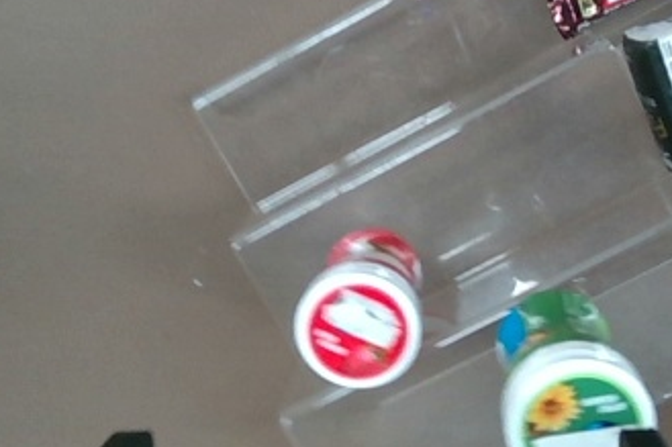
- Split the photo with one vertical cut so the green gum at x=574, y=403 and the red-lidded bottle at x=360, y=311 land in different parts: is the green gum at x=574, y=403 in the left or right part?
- Right
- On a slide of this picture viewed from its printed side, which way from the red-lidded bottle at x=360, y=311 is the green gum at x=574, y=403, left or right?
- Right
